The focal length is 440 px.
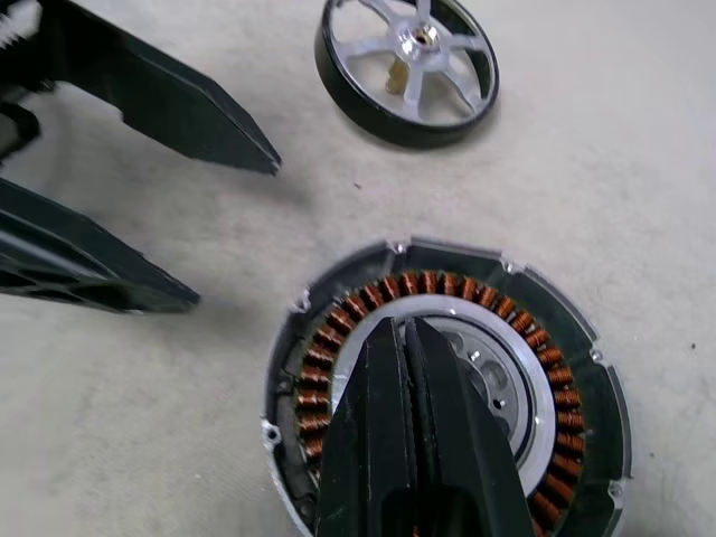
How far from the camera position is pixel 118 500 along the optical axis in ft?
0.354

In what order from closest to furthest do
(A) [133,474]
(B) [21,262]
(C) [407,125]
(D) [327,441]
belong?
1. (D) [327,441]
2. (B) [21,262]
3. (A) [133,474]
4. (C) [407,125]

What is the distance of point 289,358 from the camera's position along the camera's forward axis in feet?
0.366

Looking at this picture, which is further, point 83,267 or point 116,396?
point 116,396

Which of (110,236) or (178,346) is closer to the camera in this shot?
(110,236)

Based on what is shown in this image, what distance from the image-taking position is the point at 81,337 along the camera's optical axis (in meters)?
0.127

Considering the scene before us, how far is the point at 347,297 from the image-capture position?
120mm

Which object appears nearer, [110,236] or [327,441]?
[327,441]

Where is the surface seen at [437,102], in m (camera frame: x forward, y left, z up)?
(0.193, -0.038, 0.072)

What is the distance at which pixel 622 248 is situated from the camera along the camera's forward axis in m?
0.173

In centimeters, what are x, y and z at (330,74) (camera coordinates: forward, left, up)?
(17.2, 0.9, 7.5)

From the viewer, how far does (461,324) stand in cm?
11.9

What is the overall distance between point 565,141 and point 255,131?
14.8cm

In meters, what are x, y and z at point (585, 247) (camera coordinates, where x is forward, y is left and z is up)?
(0.171, -0.091, 0.007)

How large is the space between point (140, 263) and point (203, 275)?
0.046 m

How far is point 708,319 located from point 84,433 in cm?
20.7

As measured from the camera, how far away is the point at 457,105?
0.638 feet

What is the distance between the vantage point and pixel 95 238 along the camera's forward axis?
0.093m

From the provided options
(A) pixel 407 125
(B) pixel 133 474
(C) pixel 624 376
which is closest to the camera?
(B) pixel 133 474

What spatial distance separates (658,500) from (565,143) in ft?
0.484

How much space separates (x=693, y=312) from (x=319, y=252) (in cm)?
13.8

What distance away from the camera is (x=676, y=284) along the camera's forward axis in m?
0.166

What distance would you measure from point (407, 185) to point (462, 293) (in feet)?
0.219
